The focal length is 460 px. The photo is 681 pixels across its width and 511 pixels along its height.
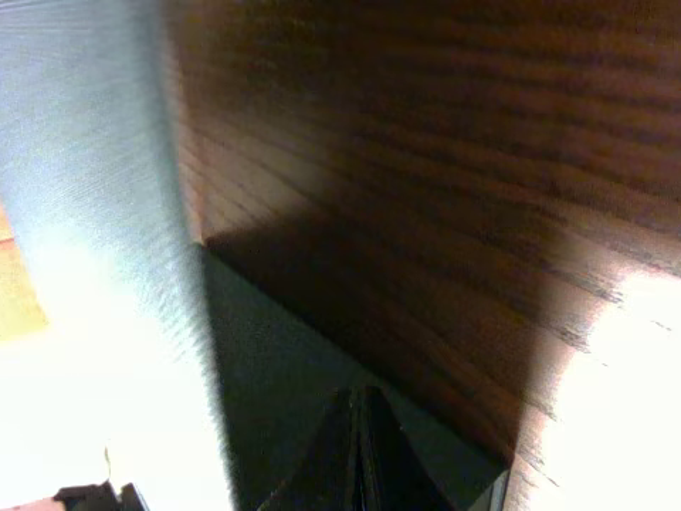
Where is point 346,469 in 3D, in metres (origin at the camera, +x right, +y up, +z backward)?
(0.001, -0.029, -0.061)

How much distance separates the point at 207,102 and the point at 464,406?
0.154m

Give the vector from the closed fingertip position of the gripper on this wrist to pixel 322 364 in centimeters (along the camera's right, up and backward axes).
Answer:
(-1.0, -0.7, -8.0)

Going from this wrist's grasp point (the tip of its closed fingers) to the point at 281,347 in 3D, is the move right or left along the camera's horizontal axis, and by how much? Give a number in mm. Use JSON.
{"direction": "left", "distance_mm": 27}

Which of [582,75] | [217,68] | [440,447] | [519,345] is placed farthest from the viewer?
[217,68]

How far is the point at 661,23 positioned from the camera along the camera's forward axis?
6.7 cm

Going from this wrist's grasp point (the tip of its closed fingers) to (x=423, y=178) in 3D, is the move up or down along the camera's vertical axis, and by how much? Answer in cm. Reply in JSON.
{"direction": "up", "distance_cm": 5.4}

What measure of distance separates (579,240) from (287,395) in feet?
0.369

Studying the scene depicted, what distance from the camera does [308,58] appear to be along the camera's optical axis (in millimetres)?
133

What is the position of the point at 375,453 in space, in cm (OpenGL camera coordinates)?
(0.5, -2.8, -6.4)

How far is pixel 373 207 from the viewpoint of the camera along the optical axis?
0.444 feet

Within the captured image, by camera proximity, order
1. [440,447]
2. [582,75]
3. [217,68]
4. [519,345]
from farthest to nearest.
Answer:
[217,68] > [440,447] > [519,345] > [582,75]

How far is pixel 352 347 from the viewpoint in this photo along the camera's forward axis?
0.574ft

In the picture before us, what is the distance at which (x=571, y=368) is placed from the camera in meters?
0.102

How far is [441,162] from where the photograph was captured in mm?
109

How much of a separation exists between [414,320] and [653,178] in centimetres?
7.8

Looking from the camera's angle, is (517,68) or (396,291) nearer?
(517,68)

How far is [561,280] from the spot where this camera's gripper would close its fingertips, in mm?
53

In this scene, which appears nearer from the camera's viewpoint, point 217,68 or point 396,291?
point 396,291

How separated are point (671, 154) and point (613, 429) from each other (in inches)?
2.43

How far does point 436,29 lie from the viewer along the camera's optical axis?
0.319 feet

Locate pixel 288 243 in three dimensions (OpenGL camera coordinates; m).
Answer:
(-0.020, 0.005, -0.183)

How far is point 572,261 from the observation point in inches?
3.65

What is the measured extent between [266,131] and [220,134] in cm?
3.8

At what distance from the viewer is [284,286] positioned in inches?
7.91

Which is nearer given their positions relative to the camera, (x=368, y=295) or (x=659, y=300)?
(x=659, y=300)

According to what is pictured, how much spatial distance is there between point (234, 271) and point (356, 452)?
179 mm
